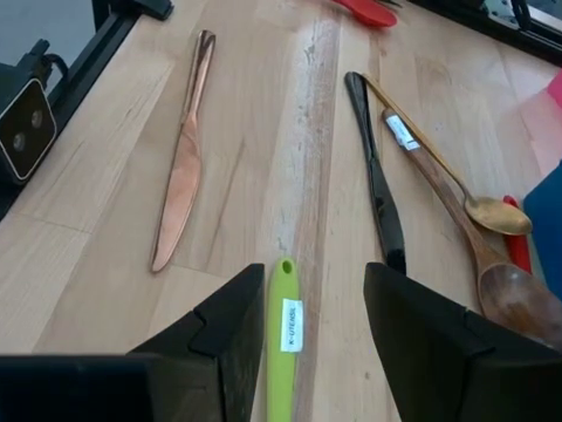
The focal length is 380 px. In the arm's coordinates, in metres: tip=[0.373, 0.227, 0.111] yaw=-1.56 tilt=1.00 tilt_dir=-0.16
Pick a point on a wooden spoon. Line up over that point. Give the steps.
Wooden spoon: at (509, 287)
Spot straight below the gripper: (242, 370)
Offset right in the picture: about 0.184 m
Offset up in the picture: about 0.063 m
Picture right, in the arm's axes = (cos(yaw), sin(yaw)) = (cos(-1.56), sin(-1.56)) = (0.011, -1.000)
Picture up, in the arm's axes = (-sin(yaw), cos(yaw)) = (1.000, 0.011)
Move = offset right * picture right + offset up * picture up = 0.184 * (0.011, -1.000) + 0.063 * (1.000, 0.011) = (0.065, -0.183) m
Goal = tip + move = (0.373, 0.227) + (0.065, -0.183) = (0.438, 0.044) m
Distance to move = sqrt(0.065^2 + (-0.183)^2) = 0.194 m
Lined up before moving (within 0.02 m)? 0.194 >= 0.02, so no
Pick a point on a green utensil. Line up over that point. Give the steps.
Green utensil: at (285, 340)
Spot straight below the gripper: (242, 370)
Offset right in the picture: about 0.020 m
Offset up in the picture: about 0.014 m
Picture right, in the arm's axes = (cos(yaw), sin(yaw)) = (cos(-1.56), sin(-1.56)) = (0.011, -1.000)
Picture up, in the arm's axes = (-sin(yaw), cos(yaw)) = (1.000, 0.011)
Move = offset right * picture right + offset up * picture up = 0.020 * (0.011, -1.000) + 0.014 * (1.000, 0.011) = (0.014, -0.020) m
Goal = tip + move = (0.373, 0.227) + (0.014, -0.020) = (0.387, 0.207) m
Distance to move = sqrt(0.014^2 + (-0.020)^2) = 0.024 m
Lined up before moving (within 0.02 m)? 0.024 >= 0.02, so no
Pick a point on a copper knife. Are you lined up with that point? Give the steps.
Copper knife: at (182, 152)
Spot straight below the gripper: (242, 370)
Offset right in the picture: about -0.053 m
Offset up in the picture: about 0.136 m
Picture right, in the arm's axes = (cos(yaw), sin(yaw)) = (cos(-1.56), sin(-1.56)) = (0.011, -1.000)
Picture up, in the arm's axes = (-sin(yaw), cos(yaw)) = (1.000, 0.011)
Move = offset right * picture right + offset up * picture up = -0.053 * (0.011, -1.000) + 0.136 * (1.000, 0.011) = (0.135, 0.054) m
Goal = tip + move = (0.373, 0.227) + (0.135, 0.054) = (0.508, 0.281) m
Distance to move = sqrt(0.135^2 + 0.054^2) = 0.145 m
Lined up (within 0.02 m)? 0.145 >= 0.02, so no
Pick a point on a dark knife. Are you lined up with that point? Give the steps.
Dark knife: at (375, 175)
Spot straight below the gripper: (242, 370)
Offset right in the picture: about 0.099 m
Offset up in the picture: about 0.154 m
Picture right, in the arm's axes = (cos(yaw), sin(yaw)) = (cos(-1.56), sin(-1.56)) = (0.011, -1.000)
Picture up, in the arm's axes = (-sin(yaw), cos(yaw)) = (1.000, 0.011)
Move = offset right * picture right + offset up * picture up = 0.099 * (0.011, -1.000) + 0.154 * (1.000, 0.011) = (0.155, -0.097) m
Goal = tip + move = (0.373, 0.227) + (0.155, -0.097) = (0.528, 0.130) m
Distance to move = sqrt(0.155^2 + (-0.097)^2) = 0.183 m
Lined up (within 0.02 m)? 0.183 >= 0.02, so no
